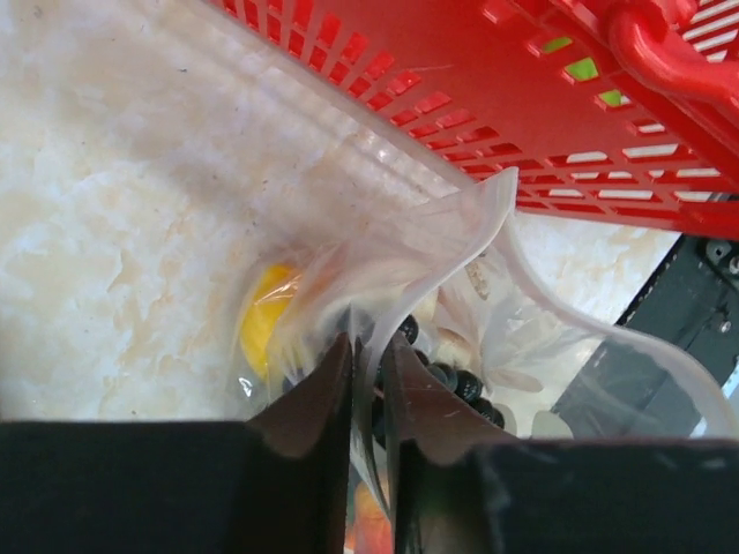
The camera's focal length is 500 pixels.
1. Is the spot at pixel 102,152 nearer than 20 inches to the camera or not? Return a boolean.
True
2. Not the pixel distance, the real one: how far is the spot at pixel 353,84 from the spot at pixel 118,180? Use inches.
6.2 inches.
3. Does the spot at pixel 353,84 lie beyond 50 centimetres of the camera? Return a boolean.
False
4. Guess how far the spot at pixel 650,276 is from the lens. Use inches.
16.1 inches.
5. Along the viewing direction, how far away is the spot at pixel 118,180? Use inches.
12.1 inches.
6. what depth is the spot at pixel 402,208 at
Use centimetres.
35.3 centimetres.
